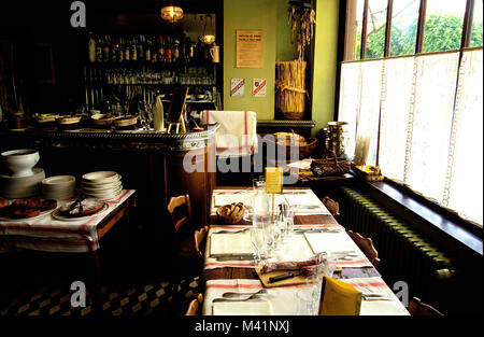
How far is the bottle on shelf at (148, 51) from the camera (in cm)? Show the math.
Edge pixels: (147, 39), (148, 61)
Actual size ~ 36.6 cm
Size in pixels = sqrt((148 - 147)**2 + (61 - 39)**2) = 22 px
Focal length ~ 350 px
Depth = focal length * actual size / size in pixels = 350 * 36.6 / 22 = 582.3 cm
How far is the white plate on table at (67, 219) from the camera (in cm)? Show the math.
Edge pixels: (51, 214), (108, 208)
Actual size ~ 36.4 cm
Size in pixels = sqrt((108 - 51)**2 + (214 - 208)**2) = 57 px
Depth = focal length * actual size / size in pixels = 350 * 36.4 / 57 = 223.5 cm
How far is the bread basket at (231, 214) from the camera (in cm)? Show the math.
Edge pixels: (216, 212), (245, 212)
Actual size ~ 18.6 cm
Size in pixels = 245 - 216 = 29 px
Depth = focal length * actual size / size in pixels = 350 * 18.6 / 29 = 224.5 cm
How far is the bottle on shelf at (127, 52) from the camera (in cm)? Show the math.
Edge pixels: (127, 40), (128, 60)
Actual size ~ 34.3 cm
Size in pixels = sqrt((128 - 127)**2 + (60 - 40)**2) = 20 px
Depth = focal length * actual size / size in pixels = 350 * 34.3 / 20 = 600.2 cm
